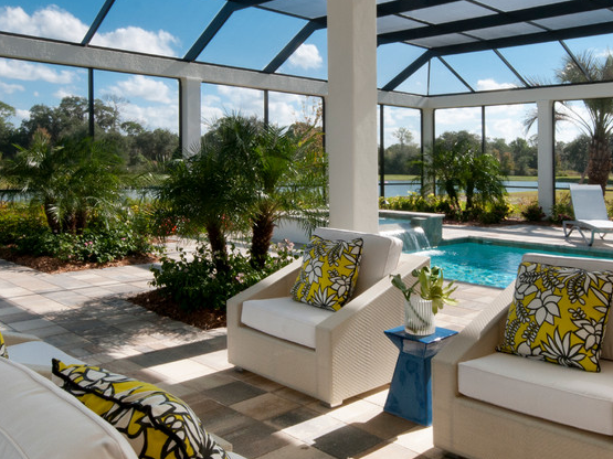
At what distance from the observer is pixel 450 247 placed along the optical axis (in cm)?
1086

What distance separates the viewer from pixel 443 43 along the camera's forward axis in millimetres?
12135

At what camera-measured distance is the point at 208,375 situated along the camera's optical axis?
13.4 ft

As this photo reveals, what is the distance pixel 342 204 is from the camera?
5.34 m

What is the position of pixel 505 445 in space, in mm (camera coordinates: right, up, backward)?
(855, -923, -2798)

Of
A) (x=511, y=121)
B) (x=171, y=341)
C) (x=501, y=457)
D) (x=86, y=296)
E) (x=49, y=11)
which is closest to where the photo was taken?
(x=501, y=457)

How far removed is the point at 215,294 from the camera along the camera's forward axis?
5440 mm

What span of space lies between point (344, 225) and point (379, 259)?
4.53 ft

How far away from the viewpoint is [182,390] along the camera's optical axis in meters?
3.81

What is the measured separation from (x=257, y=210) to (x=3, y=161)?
4938 millimetres

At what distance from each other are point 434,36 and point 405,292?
884 cm

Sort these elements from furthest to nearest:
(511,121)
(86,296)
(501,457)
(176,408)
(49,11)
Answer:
(511,121) > (49,11) > (86,296) > (501,457) > (176,408)

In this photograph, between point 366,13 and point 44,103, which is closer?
point 366,13

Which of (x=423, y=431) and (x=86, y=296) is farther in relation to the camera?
(x=86, y=296)

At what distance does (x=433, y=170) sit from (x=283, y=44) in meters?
4.74

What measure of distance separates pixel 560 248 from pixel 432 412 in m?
7.58

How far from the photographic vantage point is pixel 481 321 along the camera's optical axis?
3.20m

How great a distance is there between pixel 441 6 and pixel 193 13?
3.85 meters

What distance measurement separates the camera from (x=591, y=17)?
9774 mm

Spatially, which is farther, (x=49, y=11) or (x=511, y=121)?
(x=511, y=121)

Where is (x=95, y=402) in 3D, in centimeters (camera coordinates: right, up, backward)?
(-42, -34, -127)

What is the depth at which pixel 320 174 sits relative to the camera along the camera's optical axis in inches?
218

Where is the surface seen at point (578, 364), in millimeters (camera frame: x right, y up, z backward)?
(1201, -591, -2853)
